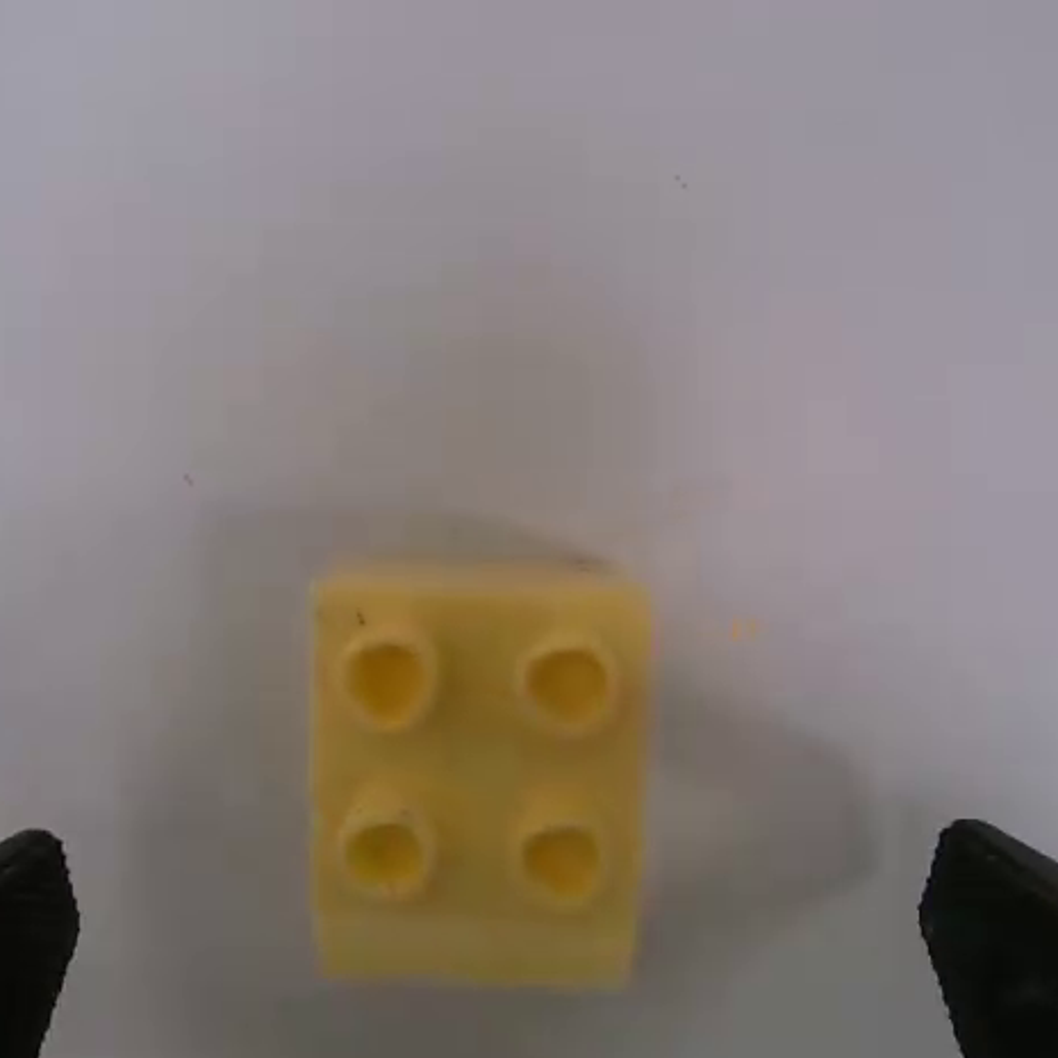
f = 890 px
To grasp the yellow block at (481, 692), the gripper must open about 0.03 meters.
